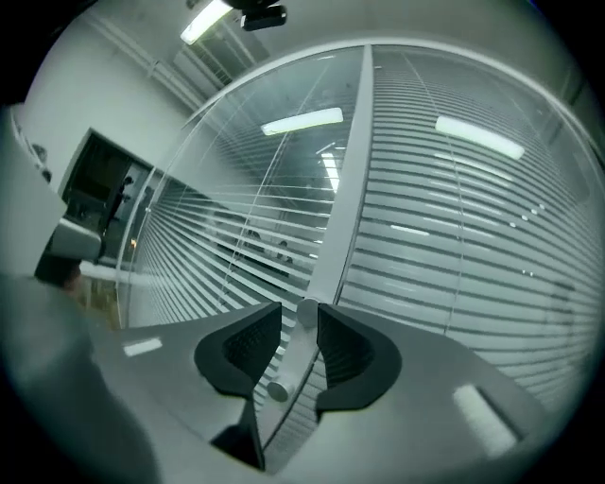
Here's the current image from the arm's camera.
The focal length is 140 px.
Point x=176, y=297 appears at a camera distance of 29.6 centimetres.
The z-distance from the camera to point x=257, y=241 is 24.6 centimetres.
Of point x=348, y=144 and point x=351, y=319, the camera is closer to point x=351, y=319.
The range from the camera to point x=225, y=175 is 35.6 centimetres.
As the crow flies, point x=257, y=241 to point x=225, y=175 is 25.4 centimetres.
The actual distance between point x=176, y=297 and point x=351, y=319 is close to 44.9 centimetres.
Between point x=348, y=144 and point x=271, y=365, the distance is 35.9 centimetres.
Relative to the camera, point x=271, y=365 sits at a depth of 17.0 centimetres.
